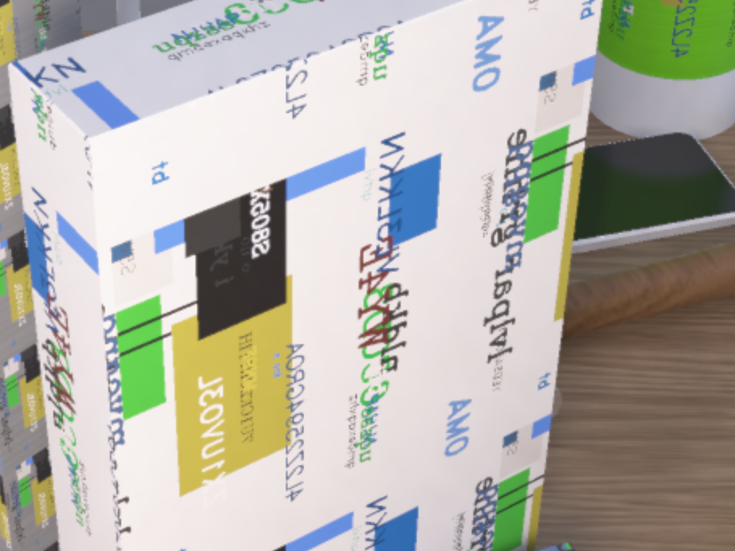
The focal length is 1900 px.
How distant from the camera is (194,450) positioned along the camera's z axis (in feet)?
2.08

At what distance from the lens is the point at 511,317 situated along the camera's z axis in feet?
2.30

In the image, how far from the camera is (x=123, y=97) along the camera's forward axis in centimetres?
55.0

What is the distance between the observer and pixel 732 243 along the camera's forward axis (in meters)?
0.94

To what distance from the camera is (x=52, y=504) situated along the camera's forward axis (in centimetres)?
73.6

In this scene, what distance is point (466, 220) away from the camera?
655 mm

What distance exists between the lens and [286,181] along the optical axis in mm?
591

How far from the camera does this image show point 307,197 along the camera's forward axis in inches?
23.64

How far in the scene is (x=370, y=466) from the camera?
2.290 feet
